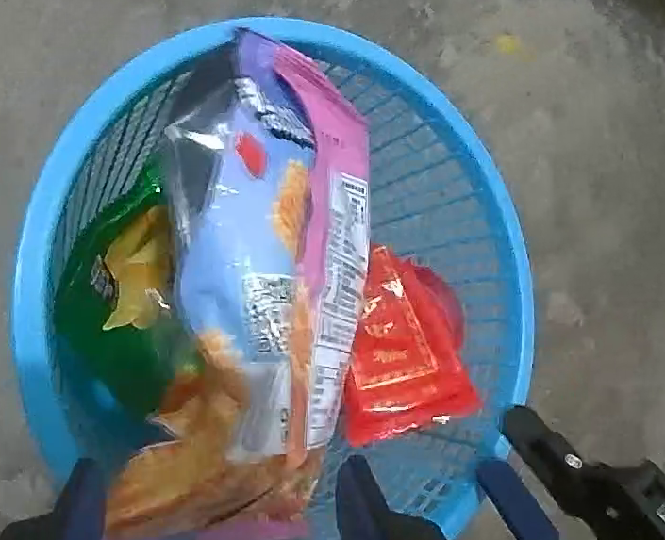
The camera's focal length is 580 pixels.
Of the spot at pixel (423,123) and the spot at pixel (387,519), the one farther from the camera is the spot at pixel (423,123).
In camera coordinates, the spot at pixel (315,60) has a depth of 27 cm.
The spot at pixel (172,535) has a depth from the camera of 17 cm.
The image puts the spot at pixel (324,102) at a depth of 24 cm.
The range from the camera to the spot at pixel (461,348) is 32 cm.
